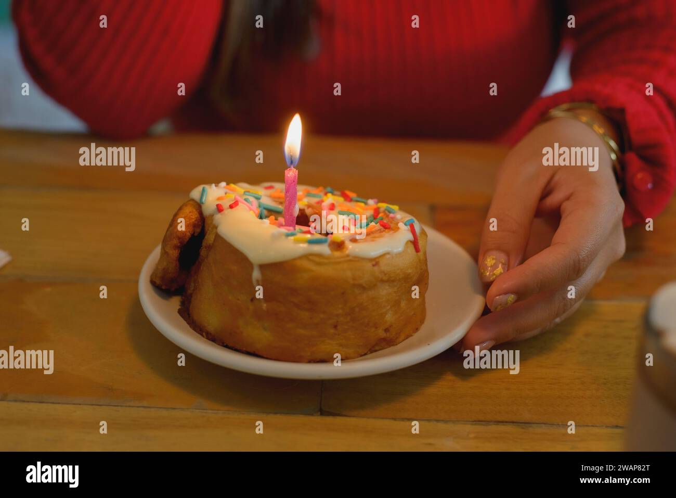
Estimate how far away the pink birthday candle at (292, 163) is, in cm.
43.6
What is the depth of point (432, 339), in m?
0.436
